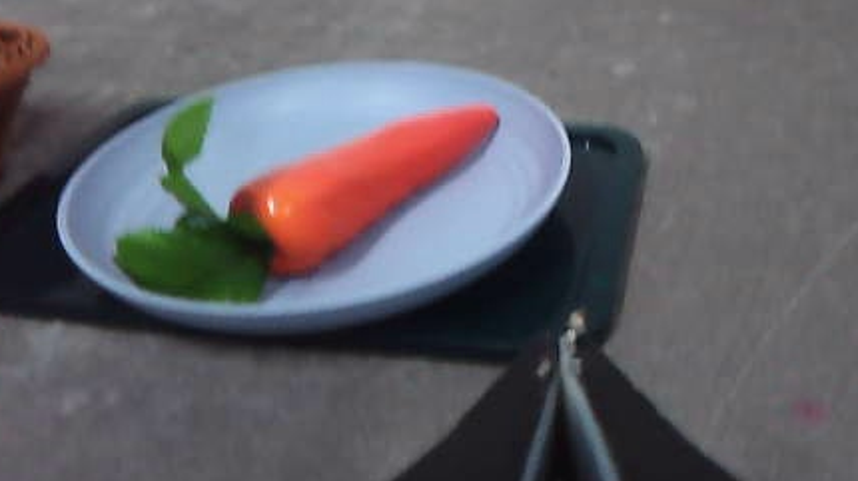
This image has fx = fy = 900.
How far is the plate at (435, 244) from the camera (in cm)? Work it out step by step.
Real size ~ 18.8 cm
Opposite edges: (65, 245), (568, 149)
Apparent size = sqrt((568 - 65)**2 + (245 - 149)**2) = 512 px
Distance from the camera = focal length * real size / apparent size = 900 * 18.8 / 512 = 33.0 cm
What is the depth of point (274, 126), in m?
0.425
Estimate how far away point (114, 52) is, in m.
0.552
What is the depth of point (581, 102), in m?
0.482
